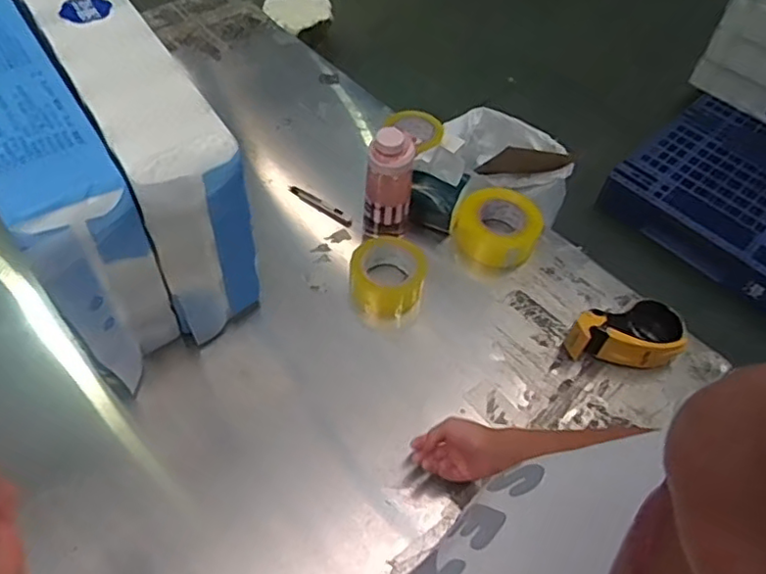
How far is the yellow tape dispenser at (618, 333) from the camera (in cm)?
91.4
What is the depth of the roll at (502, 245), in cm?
102.9
